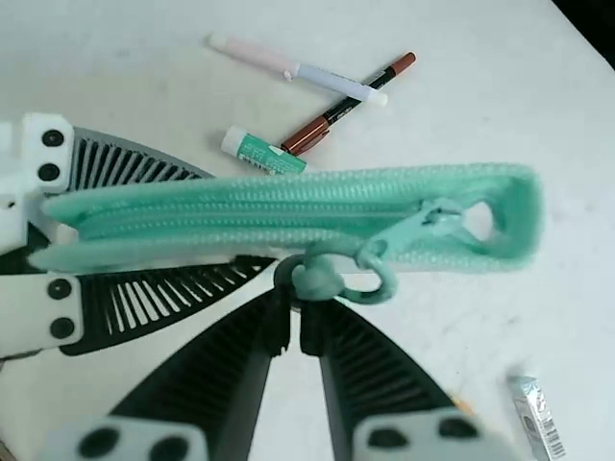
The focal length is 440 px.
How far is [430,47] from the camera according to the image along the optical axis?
1.193 ft

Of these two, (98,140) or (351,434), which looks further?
(98,140)

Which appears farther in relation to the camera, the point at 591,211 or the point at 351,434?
the point at 591,211

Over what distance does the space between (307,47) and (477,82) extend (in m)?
0.145

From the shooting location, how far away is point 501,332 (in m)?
0.332

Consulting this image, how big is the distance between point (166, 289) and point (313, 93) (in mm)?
228

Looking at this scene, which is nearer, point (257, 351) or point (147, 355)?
point (257, 351)

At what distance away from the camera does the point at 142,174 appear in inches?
6.44

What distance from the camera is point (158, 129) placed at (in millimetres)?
311

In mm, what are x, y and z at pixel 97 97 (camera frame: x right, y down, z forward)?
(-143, -88, 306)

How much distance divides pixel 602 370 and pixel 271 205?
345mm

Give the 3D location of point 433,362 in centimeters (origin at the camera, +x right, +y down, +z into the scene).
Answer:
(9.8, 10.3, 32.5)

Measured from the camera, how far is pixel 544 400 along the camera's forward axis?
0.325 meters

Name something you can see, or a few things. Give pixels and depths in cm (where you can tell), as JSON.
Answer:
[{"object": "teal fabric pouch", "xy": [280, 221], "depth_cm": 13.0}, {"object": "black barrel", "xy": [351, 105], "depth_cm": 33.7}, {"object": "pale pink-and-lilac pen", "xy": [293, 70], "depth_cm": 32.8}, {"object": "short white-and-green tube", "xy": [261, 153], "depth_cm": 30.6}, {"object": "zip slider", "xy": [432, 216]}]

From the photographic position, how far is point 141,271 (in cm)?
15.4

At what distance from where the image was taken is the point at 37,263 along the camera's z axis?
0.140 meters

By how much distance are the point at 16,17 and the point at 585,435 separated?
20.27 inches

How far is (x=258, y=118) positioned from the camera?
32.7 centimetres
